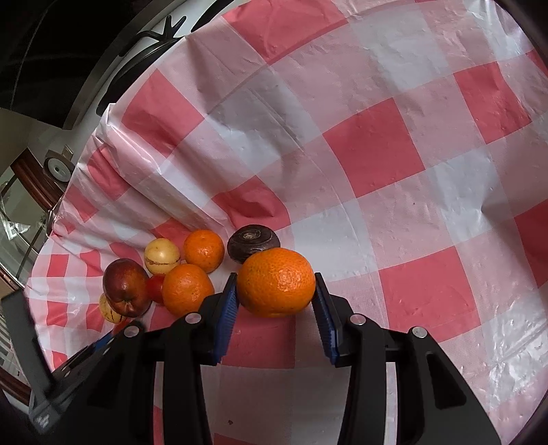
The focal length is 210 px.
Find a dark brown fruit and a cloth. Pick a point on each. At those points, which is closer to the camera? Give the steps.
Dark brown fruit: at (253, 238), depth ≈ 15.7 cm
Cloth: at (383, 133), depth ≈ 11.6 cm
Compare the depths: 11.6 < 15.7
Answer: cloth
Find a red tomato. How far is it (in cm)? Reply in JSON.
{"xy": [154, 283], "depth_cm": 18.1}
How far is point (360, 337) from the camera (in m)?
0.064
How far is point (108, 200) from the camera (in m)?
0.179
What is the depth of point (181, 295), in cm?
14.0
